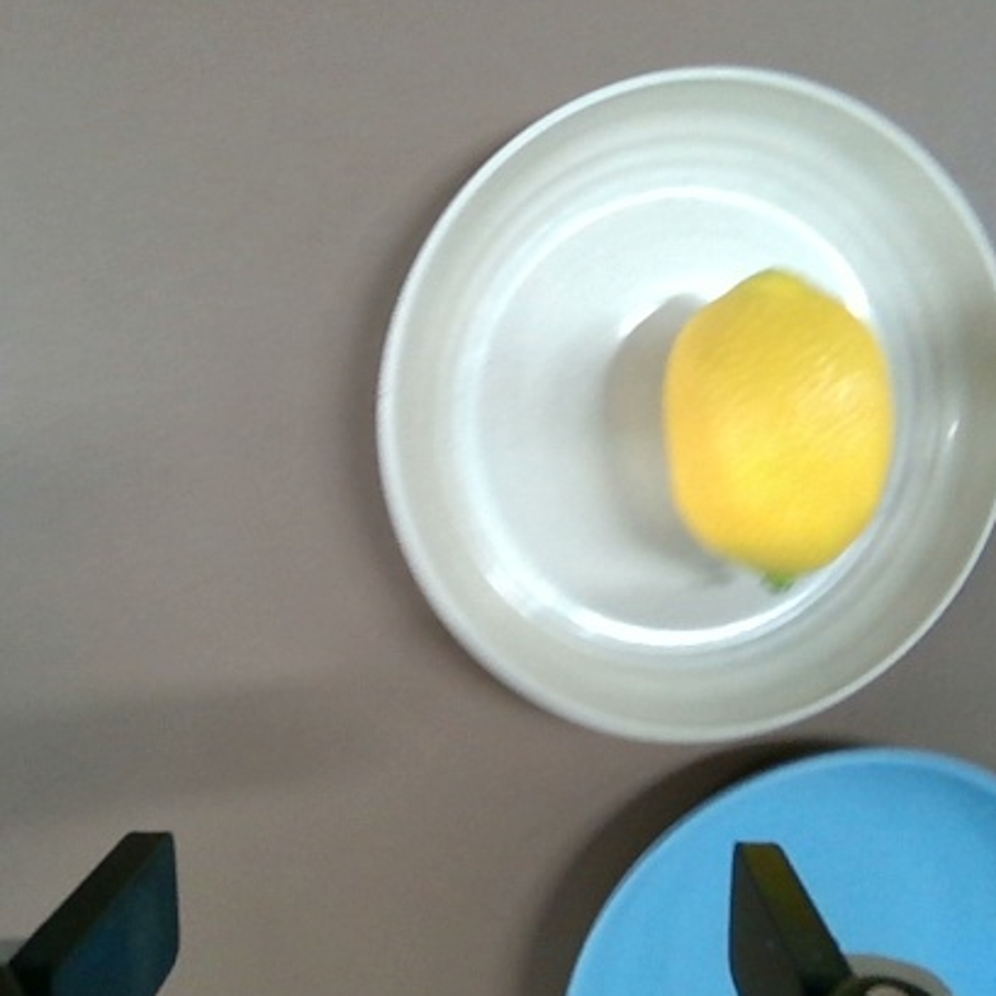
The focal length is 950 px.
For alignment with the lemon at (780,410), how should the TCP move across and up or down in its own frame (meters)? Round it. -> In the tool frame, pointing the fingers straight at the lemon at (780,410) calls for a shift of 0.08 meters right and 0.09 meters up.
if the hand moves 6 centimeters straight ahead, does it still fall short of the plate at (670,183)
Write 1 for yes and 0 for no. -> 1
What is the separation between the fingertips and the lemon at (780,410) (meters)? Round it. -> The lemon at (780,410) sits 0.14 meters from the gripper's fingertips.
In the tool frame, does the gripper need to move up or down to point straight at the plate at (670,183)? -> In gripper coordinates, pointing straight at the plate at (670,183) requires the gripper to move up.
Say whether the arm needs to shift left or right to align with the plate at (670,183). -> Measured against the claw, the plate at (670,183) lies right.
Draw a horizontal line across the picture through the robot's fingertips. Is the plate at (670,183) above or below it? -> The plate at (670,183) appears above the robot's fingertips in the picture.
